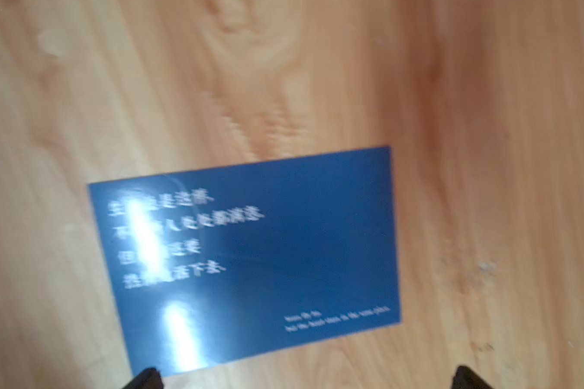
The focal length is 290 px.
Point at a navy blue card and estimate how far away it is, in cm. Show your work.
Pixel: (258, 253)
Endpoints: (111, 282), (396, 245)
Apparent span = √((396 − 111)² + (282 − 245)²) = 287 px
Actual span ≈ 14.1 cm
Depth = focal length × actual span ÷ apparent span = 290 × 14.1 ÷ 287 = 14.2 cm
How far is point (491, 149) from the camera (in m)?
0.157
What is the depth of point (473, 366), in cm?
17.6
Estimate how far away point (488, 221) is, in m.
0.163
